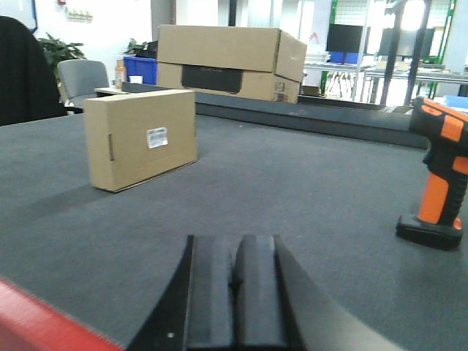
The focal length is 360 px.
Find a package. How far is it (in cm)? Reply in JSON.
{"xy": [140, 137], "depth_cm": 61.3}
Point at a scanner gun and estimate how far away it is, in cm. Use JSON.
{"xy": [439, 176], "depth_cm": 45.7}
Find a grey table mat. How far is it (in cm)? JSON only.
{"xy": [293, 189], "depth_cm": 63.2}
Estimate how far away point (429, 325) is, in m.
0.333
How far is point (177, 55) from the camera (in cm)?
133.7
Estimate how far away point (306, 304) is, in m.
0.080
